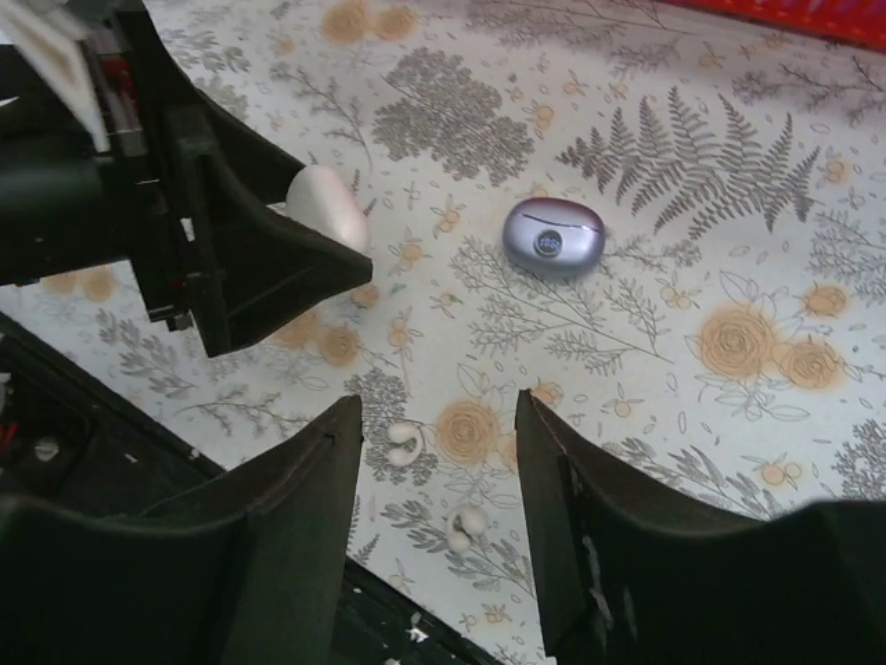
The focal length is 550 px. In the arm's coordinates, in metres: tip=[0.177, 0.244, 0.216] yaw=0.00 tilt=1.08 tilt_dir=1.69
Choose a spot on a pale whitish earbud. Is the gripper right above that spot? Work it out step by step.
Pale whitish earbud: at (402, 432)
Where the gripper would land: (517, 429)
Gap right in the image ≈ -0.072 m
Gap up in the image ≈ -0.001 m
Image right, in the arm's axes = (cos(yaw), sin(yaw)) = (cos(0.00), sin(0.00)) = (1.000, 0.000)
Image up, in the arm's axes = (-sin(yaw), cos(yaw)) = (0.000, 1.000)
Move = gap right × image right + gap up × image up = -0.072 × (1.000, 0.000) + (-0.001) × (0.000, 1.000) = (-0.072, -0.001) m
Goal = tip + move = (0.177, 0.244) + (-0.072, -0.001) = (0.105, 0.243) m
Length of the move = √((-0.072)² + (-0.001)²) = 0.072 m
Lined up (within 0.02 m)? 0.072 ≥ 0.02, so no
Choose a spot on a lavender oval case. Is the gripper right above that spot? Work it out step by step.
Lavender oval case: at (555, 236)
Where the gripper would land: (517, 429)
Gap right in the image ≈ 0.030 m
Gap up in the image ≈ 0.115 m
Image right, in the arm's axes = (cos(yaw), sin(yaw)) = (cos(0.00), sin(0.00)) = (1.000, 0.000)
Image up, in the arm's axes = (-sin(yaw), cos(yaw)) = (0.000, 1.000)
Move = gap right × image right + gap up × image up = 0.030 × (1.000, 0.000) + 0.115 × (0.000, 1.000) = (0.030, 0.115) m
Goal = tip + move = (0.177, 0.244) + (0.030, 0.115) = (0.207, 0.359) m
Length of the move = √(0.030² + 0.115²) = 0.119 m
Lined up (within 0.02 m)? 0.119 ≥ 0.02, so no
